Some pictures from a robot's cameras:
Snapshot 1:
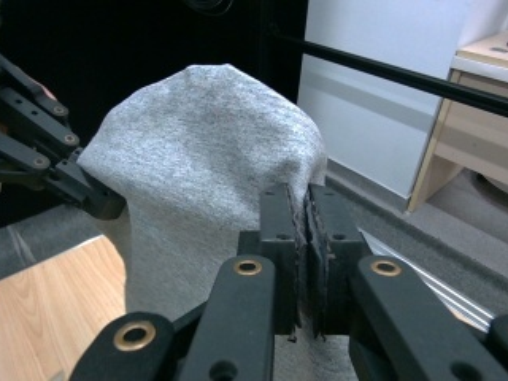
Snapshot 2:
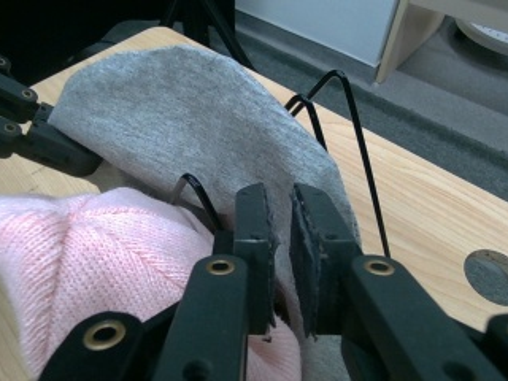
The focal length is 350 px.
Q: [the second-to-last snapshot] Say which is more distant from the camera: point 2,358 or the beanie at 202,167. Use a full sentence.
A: Of point 2,358 and the beanie at 202,167, the more distant from the viewpoint is point 2,358.
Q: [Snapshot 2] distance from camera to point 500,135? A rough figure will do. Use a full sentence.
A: The camera sees point 500,135 at a depth of 1.20 metres.
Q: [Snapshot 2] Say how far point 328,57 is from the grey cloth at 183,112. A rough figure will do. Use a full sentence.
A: Measured point to point, point 328,57 and the grey cloth at 183,112 are 1.44 metres apart.
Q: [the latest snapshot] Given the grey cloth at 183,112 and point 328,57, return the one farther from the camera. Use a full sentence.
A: When the grey cloth at 183,112 and point 328,57 are compared by camera distance, the farther is point 328,57.
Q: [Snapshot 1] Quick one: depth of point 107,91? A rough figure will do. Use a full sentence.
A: Point 107,91 is at a depth of 1.41 metres.
